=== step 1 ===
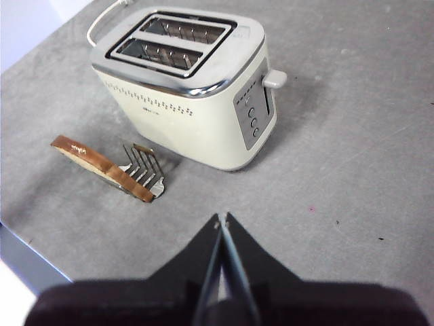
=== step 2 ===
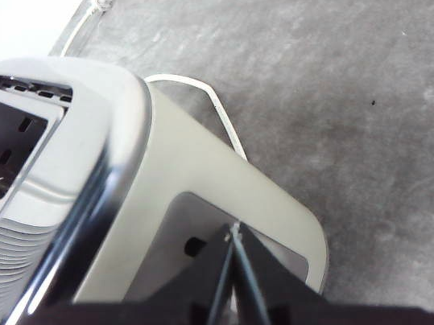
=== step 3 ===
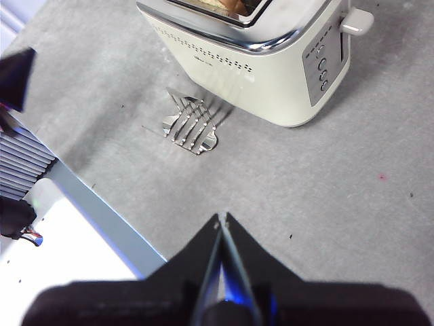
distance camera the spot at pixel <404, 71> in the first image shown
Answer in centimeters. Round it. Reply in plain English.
The range from the camera to the spot at pixel <404, 71> in the first image shown is 53 cm.

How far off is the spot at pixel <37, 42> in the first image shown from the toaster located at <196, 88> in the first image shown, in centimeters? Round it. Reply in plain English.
The distance from the toaster located at <196, 88> in the first image shown to the spot at pixel <37, 42> in the first image shown is 81 cm.

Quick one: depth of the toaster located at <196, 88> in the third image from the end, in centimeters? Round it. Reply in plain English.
Seen from the camera, the toaster located at <196, 88> in the third image from the end lies at a depth of 35 cm.

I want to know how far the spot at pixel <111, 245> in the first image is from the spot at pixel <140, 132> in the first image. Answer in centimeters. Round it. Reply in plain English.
From the spot at pixel <111, 245> in the first image to the spot at pixel <140, 132> in the first image it is 20 cm.

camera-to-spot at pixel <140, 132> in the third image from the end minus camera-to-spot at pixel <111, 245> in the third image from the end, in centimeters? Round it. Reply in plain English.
Seen from the camera, the spot at pixel <140, 132> in the third image from the end lies further off than the spot at pixel <111, 245> in the third image from the end by about 8 cm.

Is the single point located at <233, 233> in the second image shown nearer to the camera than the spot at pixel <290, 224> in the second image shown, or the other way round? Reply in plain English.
For the spot at pixel <290, 224> in the second image shown versus the single point located at <233, 233> in the second image shown, closer to the camera is the single point located at <233, 233> in the second image shown.

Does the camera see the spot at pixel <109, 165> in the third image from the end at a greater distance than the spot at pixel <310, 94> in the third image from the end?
No.

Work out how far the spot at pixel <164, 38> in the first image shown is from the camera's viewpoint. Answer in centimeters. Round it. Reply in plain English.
The depth of the spot at pixel <164, 38> in the first image shown is 42 cm.

